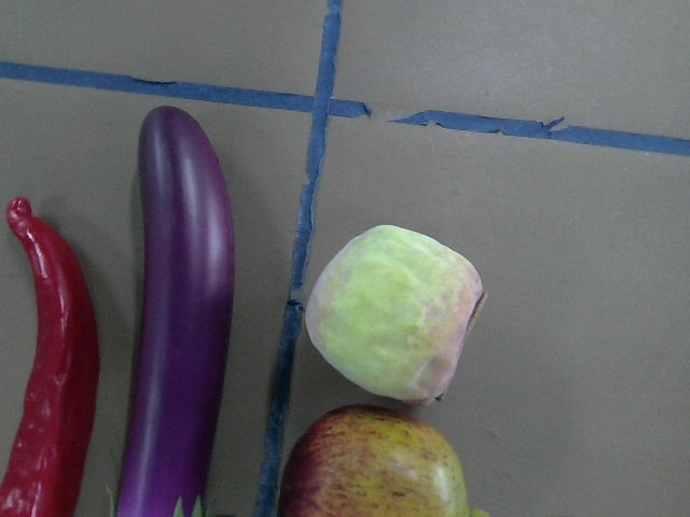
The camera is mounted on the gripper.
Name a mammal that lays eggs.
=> The platypus is a mammal that lays eggs.
How far into the scene is pixel (426, 261), counting from the camera? No need to be exact.
=> about 20 cm
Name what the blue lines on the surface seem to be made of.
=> Adhesive tape
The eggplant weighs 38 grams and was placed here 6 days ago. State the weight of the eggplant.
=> 38 grams
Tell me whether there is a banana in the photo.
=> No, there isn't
How far does the eggplant at (184, 312) lie from the point of view of this shot? No need to be exact.
=> about 23 cm
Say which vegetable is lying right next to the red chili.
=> The purple eggplant
